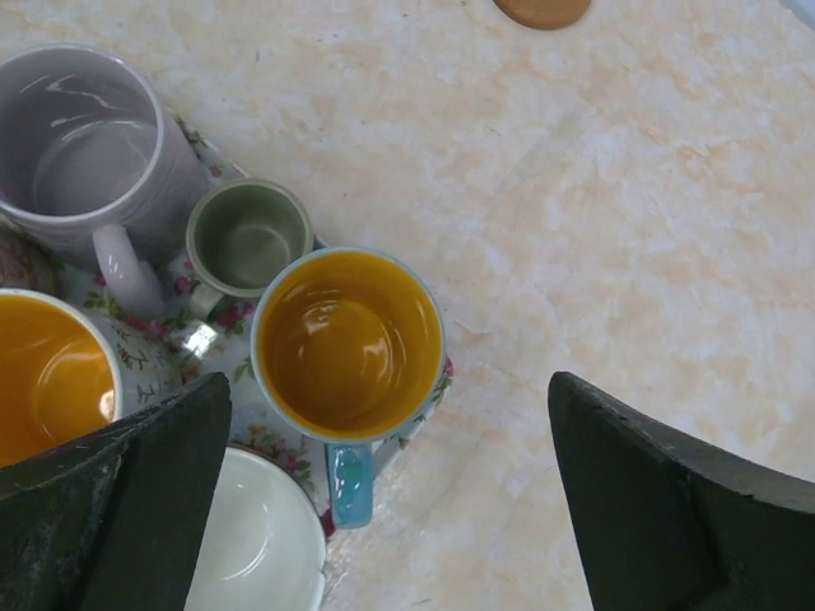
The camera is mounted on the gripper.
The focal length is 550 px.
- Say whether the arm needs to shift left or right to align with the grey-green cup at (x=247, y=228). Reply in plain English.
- For alignment with the grey-green cup at (x=247, y=228), the direction of travel is left.
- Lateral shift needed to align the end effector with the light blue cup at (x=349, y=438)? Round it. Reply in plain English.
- Taken left-right from the claw, the light blue cup at (x=349, y=438) is located 0.02 m to the left.
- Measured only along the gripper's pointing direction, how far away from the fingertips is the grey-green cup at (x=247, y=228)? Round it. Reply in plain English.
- Along where the gripper points, the separation between its tips and the grey-green cup at (x=247, y=228) is 0.17 m.
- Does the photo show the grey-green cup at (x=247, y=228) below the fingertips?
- No.
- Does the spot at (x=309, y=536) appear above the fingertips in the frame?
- No.
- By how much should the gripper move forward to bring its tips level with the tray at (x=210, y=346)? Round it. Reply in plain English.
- In the gripper's forward direction, the gap from the tips to the tray at (x=210, y=346) measures 0.12 m.
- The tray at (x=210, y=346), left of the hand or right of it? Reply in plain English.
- With the gripper as reference, the tray at (x=210, y=346) sits to the left.
